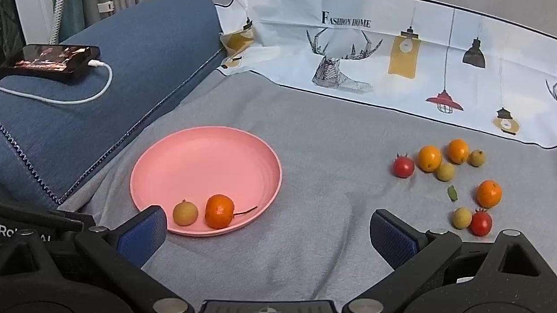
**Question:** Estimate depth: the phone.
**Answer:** Roughly 0.378 meters from the viewpoint.

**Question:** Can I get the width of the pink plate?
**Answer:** Looks like 0.197 meters.

